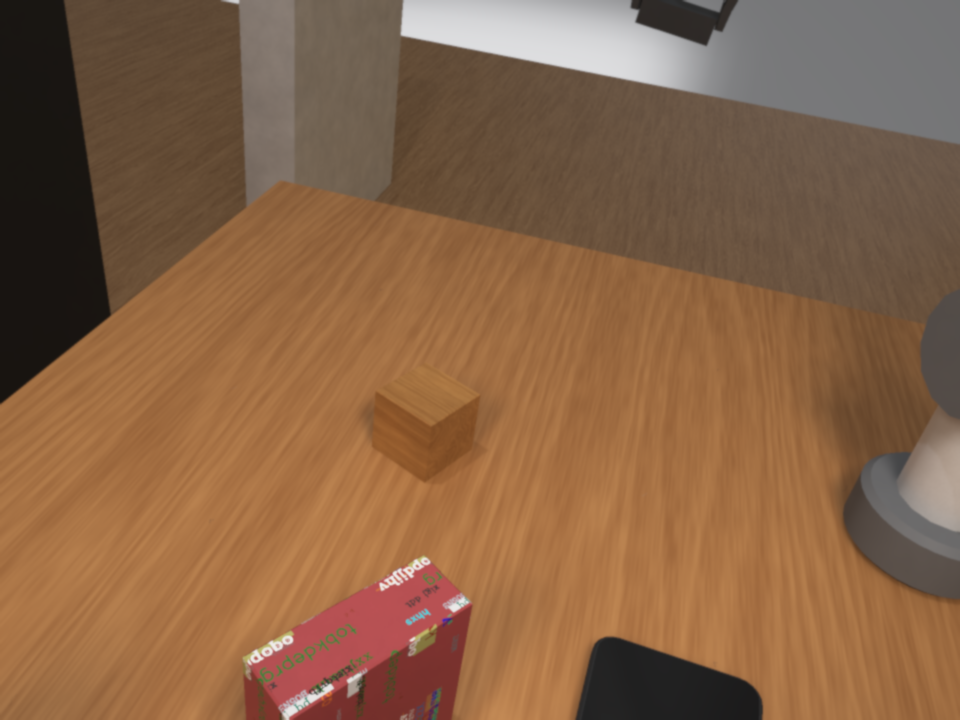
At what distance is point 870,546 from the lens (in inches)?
17.88

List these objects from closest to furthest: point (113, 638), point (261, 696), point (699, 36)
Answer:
point (261, 696) < point (113, 638) < point (699, 36)

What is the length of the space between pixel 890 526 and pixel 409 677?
0.289 m

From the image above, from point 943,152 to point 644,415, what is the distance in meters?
4.201

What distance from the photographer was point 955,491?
42.6 cm

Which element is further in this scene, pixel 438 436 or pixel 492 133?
pixel 492 133

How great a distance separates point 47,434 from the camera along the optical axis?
1.513 feet

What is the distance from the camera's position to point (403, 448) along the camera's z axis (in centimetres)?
46.7

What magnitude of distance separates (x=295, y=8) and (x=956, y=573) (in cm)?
178.9

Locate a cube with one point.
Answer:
[424,421]

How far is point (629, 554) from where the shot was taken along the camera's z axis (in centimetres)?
44.2

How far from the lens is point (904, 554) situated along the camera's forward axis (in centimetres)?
43.8

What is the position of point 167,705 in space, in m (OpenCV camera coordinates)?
(-0.128, 0.142, 0.340)

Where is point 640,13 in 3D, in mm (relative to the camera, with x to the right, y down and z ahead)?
(151, -326, 781)

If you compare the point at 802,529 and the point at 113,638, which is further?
the point at 802,529

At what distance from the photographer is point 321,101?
2.105m

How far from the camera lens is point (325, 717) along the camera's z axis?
0.847 feet

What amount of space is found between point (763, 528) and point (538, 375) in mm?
177
